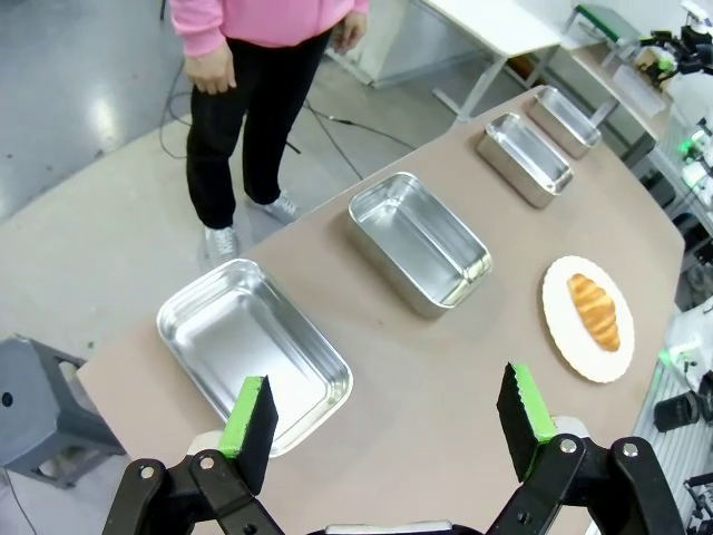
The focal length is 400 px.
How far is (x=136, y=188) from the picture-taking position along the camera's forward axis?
4.832ft

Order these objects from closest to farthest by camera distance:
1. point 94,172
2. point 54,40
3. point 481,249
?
point 481,249
point 94,172
point 54,40

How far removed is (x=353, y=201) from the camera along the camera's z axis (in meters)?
0.497

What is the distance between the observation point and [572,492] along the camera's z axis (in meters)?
0.087

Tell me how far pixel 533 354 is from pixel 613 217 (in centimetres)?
45.4

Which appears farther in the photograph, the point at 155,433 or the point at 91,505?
the point at 91,505

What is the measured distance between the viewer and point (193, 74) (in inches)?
26.99

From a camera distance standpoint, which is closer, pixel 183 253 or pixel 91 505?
pixel 91 505

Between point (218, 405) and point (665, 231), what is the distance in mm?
1081

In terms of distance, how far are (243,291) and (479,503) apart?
14.90 inches

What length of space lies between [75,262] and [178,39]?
4.873 feet

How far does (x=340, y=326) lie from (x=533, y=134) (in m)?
0.549

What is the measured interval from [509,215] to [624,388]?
14.29 inches

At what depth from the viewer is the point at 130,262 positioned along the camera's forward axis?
4.415ft

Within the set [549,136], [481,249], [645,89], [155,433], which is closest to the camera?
[155,433]

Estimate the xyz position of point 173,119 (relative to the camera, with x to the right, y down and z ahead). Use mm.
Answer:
(-865, -725, 1682)

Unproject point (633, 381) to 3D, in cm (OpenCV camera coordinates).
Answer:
(48.5, 19.0, 57.4)

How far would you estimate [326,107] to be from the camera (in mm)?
1960

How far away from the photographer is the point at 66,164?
1412mm

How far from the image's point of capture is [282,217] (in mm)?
1571

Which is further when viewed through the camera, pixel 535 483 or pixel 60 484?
pixel 60 484

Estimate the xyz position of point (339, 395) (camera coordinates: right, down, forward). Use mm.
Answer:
(-17, 124, 400)

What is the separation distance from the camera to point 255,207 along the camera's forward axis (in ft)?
5.190
